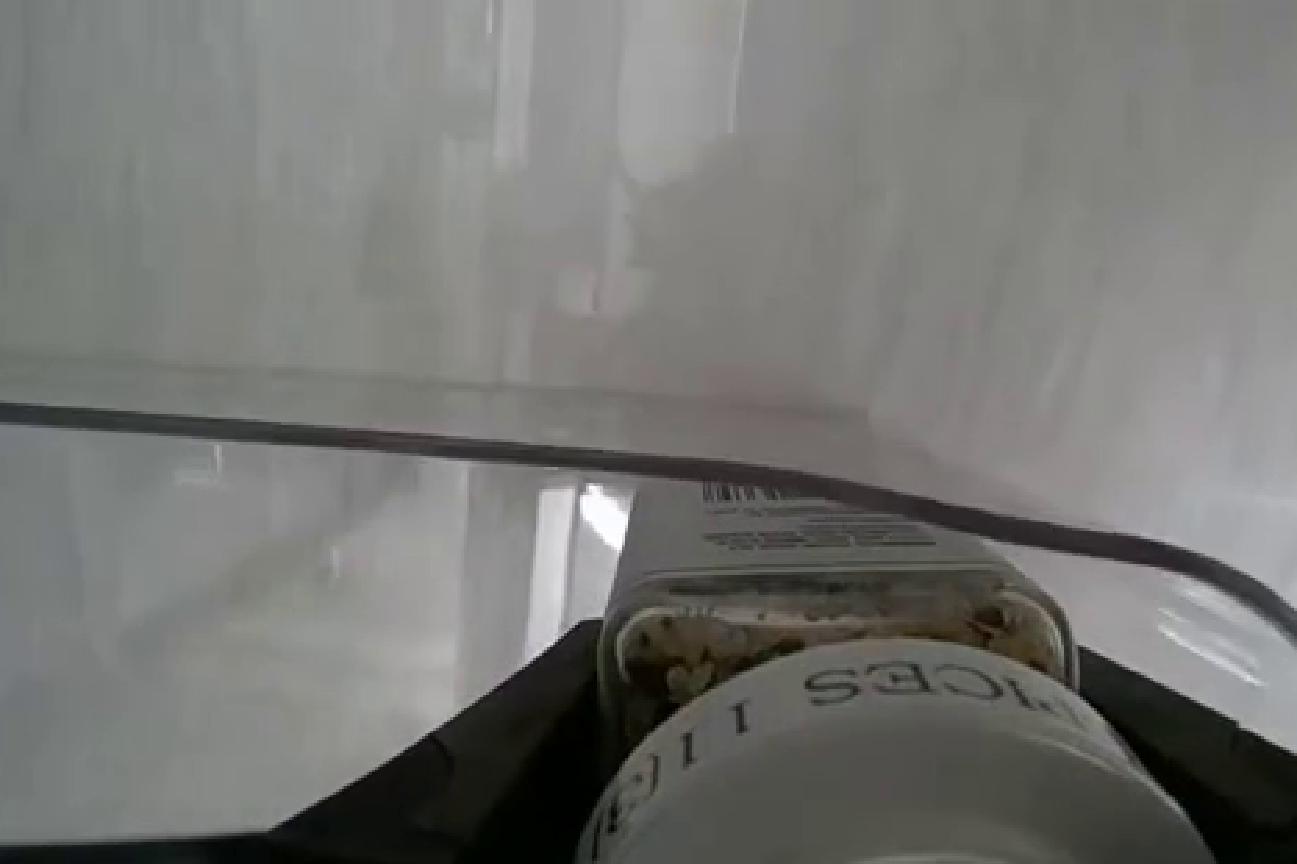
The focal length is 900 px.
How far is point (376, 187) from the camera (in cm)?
17.1
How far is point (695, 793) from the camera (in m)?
0.07
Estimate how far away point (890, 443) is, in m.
0.19
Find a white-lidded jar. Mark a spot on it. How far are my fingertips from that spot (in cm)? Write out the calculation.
Where the fingertips would meet: at (805, 658), depth ~ 10.9 cm
White-lidded jar: at (884, 829), depth ~ 6.5 cm
Forward = object depth - fingertip depth = 6.5 - 10.9 = -4.4 cm
Right of the fingertips ~ 0.1 cm
Down from the fingertips ~ 0.5 cm
Total distance = sqrt(forward**2 + right**2 + down**2) = sqrt((-4.4)**2 + 0.1**2 + 0.5**2) = 4.4 cm
